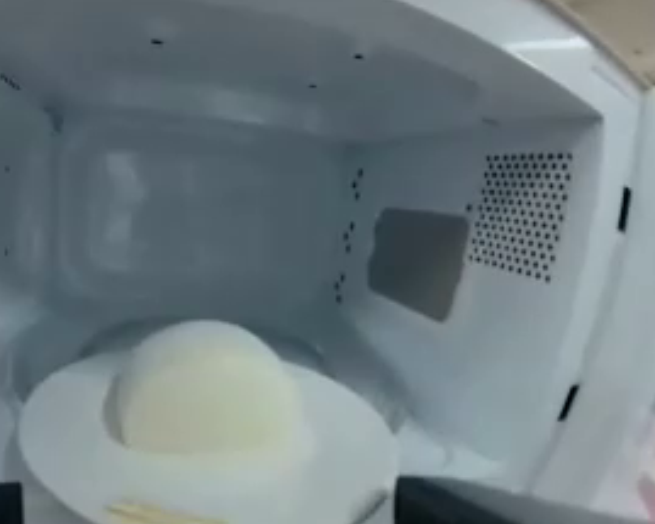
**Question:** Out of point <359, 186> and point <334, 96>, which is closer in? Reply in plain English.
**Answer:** Between point <359, 186> and point <334, 96>, the lens is nearest to point <334, 96>.

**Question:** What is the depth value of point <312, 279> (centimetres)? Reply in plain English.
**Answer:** The photo places point <312, 279> at a depth of 39.9 centimeters.

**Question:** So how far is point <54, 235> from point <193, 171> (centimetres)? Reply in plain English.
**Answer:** Going straight from point <54, 235> to point <193, 171> covers 14.6 centimeters.

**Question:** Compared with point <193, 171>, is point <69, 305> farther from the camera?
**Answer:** no

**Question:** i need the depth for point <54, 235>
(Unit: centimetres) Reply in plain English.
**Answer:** The photo places point <54, 235> at a depth of 27.3 centimeters.

